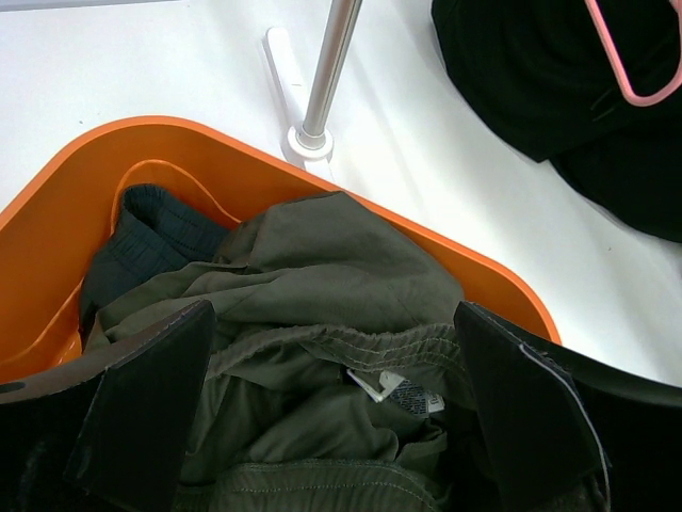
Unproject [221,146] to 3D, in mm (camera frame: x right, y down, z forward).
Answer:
(-90, -84, 308)

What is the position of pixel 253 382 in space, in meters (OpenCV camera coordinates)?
(-0.065, 0.090, 0.303)

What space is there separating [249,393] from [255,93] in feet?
1.276

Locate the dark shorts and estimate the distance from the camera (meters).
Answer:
[149, 235], 0.337 meters

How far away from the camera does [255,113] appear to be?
51.9 centimetres

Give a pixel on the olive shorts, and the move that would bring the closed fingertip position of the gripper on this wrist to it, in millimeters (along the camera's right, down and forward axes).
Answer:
(320, 277), offset (-13, -7, 126)

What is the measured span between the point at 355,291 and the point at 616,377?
0.649 ft

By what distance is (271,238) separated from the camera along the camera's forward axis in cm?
29.9

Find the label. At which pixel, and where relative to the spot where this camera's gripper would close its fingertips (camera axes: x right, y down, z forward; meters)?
(400, 393), offset (0.044, 0.078, 0.155)

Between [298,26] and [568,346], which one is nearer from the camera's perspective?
[568,346]

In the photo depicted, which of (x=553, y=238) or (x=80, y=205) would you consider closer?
(x=80, y=205)

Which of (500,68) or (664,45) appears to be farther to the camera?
(500,68)

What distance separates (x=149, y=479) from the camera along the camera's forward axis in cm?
9.9

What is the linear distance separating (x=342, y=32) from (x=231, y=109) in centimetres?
21.7

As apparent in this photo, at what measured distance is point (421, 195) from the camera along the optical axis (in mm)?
517

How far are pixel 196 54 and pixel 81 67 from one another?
0.137 m

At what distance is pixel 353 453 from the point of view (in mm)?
269

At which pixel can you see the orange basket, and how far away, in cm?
(65, 204), 29.3 cm

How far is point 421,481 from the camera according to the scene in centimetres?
25.6

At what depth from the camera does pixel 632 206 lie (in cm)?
52.8

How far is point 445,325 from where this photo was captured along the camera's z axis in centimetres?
26.0
